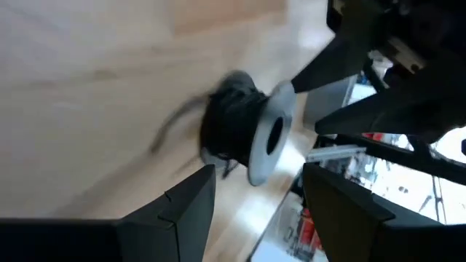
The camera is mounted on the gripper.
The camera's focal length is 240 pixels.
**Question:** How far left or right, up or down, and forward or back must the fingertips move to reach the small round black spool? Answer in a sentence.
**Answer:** The move that takes the tool tip to the small round black spool, in its own frame, is 8 mm to the right, 13 mm up and 35 mm forward.

